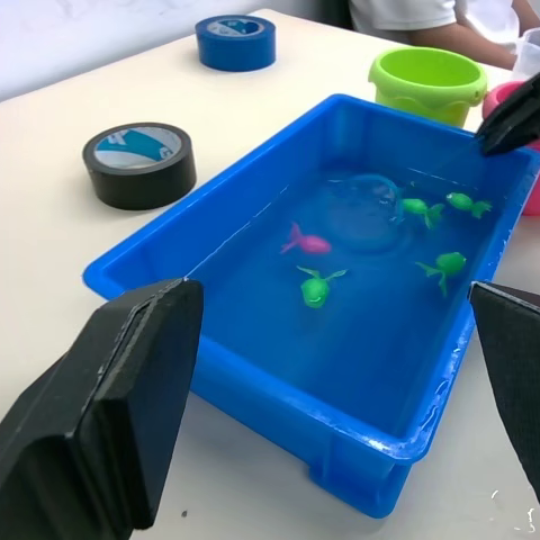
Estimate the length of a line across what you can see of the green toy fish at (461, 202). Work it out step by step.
Physical span ≈ 3.5 cm
Edge pixels: (445, 197), (486, 211)
Span in pixels = √((486 − 445)² + (211 − 197)²) = 43 px
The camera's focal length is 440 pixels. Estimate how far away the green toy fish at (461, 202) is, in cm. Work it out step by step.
Depth = focal length × physical span / span in pixels = 440 × 3.5 / 43 = 35.8 cm
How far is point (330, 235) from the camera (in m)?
0.34
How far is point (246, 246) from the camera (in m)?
0.33
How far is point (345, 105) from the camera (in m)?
0.38
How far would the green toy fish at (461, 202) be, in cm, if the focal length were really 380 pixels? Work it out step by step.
Depth = focal length × physical span / span in pixels = 380 × 3.5 / 43 = 30.9 cm
